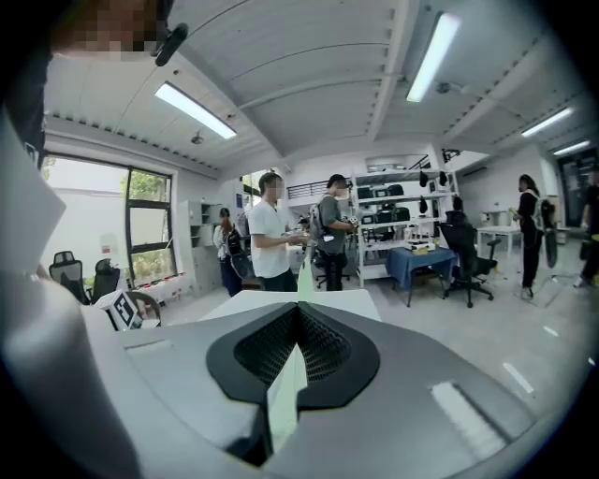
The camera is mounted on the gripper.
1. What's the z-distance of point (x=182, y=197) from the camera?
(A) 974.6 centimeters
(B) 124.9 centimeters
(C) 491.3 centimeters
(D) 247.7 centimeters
(D)
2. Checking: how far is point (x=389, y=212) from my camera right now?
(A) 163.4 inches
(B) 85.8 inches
(B)
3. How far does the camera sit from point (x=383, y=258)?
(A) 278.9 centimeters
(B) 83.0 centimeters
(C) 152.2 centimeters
(A)
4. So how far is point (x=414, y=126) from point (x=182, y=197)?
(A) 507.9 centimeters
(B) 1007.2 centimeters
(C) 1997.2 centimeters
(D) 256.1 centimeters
(A)
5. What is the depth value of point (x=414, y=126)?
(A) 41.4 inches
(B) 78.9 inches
(B)
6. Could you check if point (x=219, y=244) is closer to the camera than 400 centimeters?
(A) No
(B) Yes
(B)
